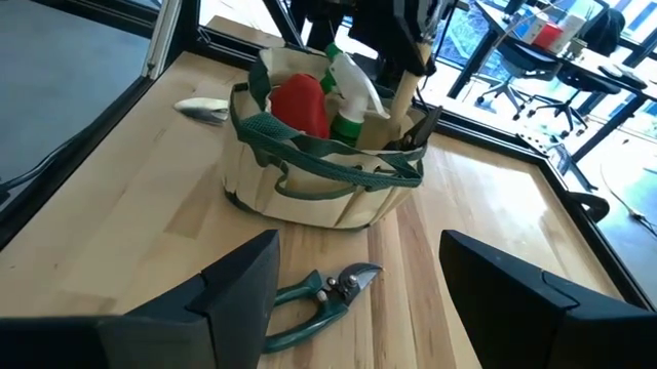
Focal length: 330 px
- Tell me whether the jaws would still fall short of the pruners at x=319, y=297 once pushed 100mm along their axis.
- yes
- How much lateral travel brings the tool tip in line with the pruners at x=319, y=297? I need it in millimeters.
- Roughly 26mm to the left for the pruners at x=319, y=297.
- Teleop check: in the wrist view, should I jog up or down to line up with the pruners at x=319, y=297, and how far? I need it in millimeters.
- Around 152mm down, I think.
